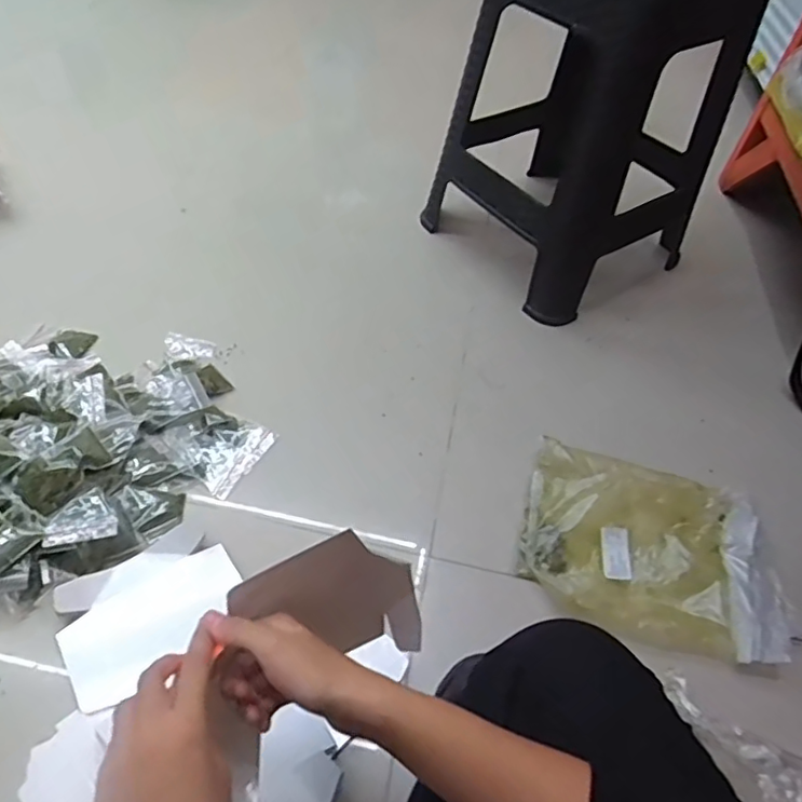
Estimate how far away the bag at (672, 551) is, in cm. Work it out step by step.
Edges: (518, 539), (789, 620)
Real size ~ 32.8 cm
Size in the image = sqrt((789 - 518)**2 + (620 - 539)**2) = 283 px
Focal length ~ 610 px
Depth = focal length * real size / size in the image = 610 * 32.8 / 283 = 70.7 cm
